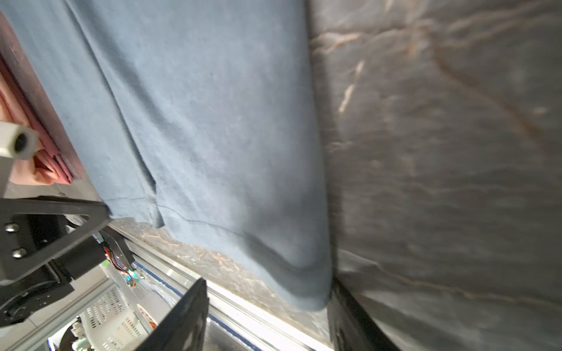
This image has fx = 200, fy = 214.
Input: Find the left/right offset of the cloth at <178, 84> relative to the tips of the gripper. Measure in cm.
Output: Estimate: 3.4 centimetres to the left.
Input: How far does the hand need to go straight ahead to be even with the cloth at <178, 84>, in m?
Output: The cloth at <178, 84> is 0.022 metres ahead.
